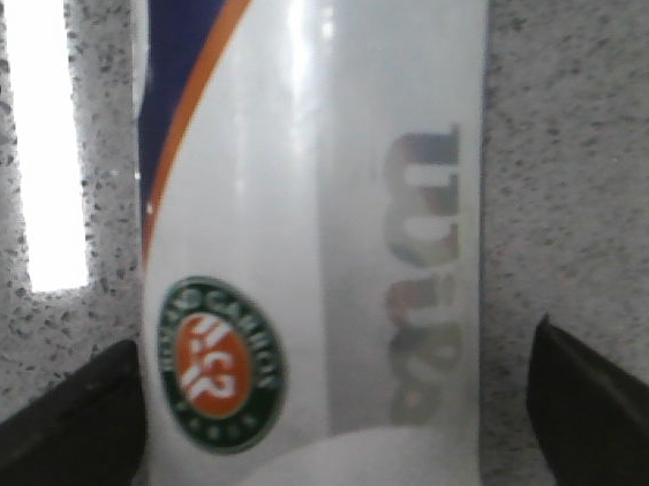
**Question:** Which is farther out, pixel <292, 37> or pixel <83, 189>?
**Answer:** Pixel <83, 189>.

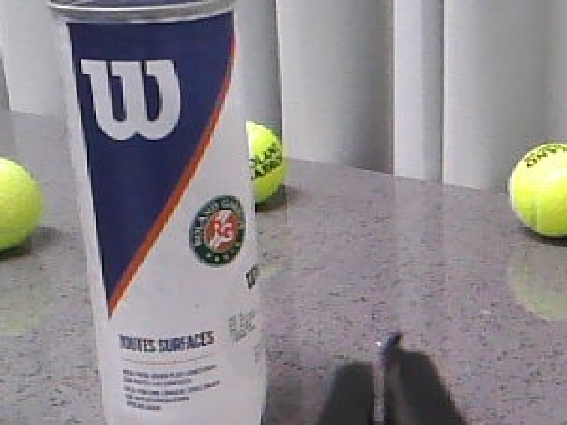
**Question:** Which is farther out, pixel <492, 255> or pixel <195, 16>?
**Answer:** Pixel <492, 255>.

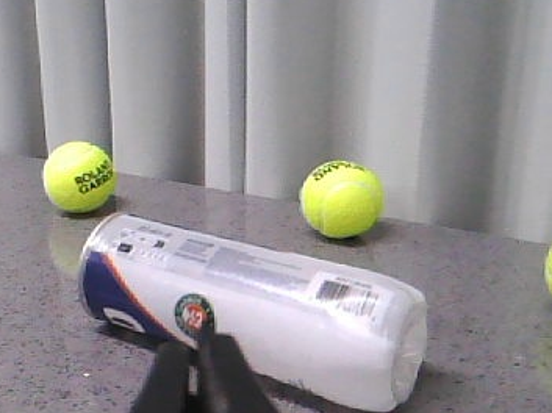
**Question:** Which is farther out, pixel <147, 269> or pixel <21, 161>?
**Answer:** Pixel <21, 161>.

